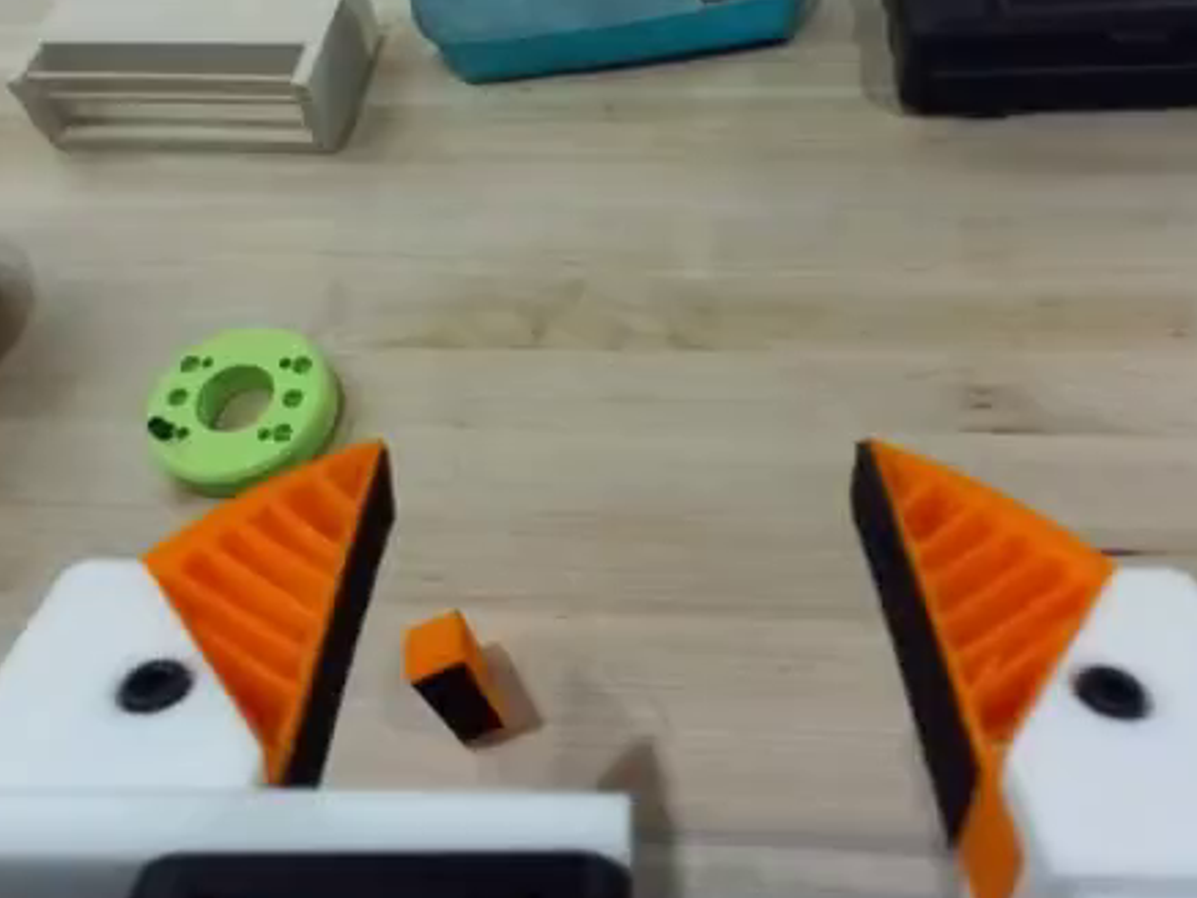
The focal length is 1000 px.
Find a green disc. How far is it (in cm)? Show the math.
Location: (223, 450)
Endpoints: (152, 448), (331, 365)
Size in the image = sqrt((331 - 152)^2 + (448 - 365)^2) = 197 px
Real size ≈ 9.0 cm
Distance from the camera = focal length * real size / size in the image = 1000 * 9.0 / 197 = 45.7 cm
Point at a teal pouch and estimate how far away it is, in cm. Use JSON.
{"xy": [538, 1], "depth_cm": 58.3}
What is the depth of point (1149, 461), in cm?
44.3
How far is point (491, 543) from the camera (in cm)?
45.0
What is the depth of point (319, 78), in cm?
56.7
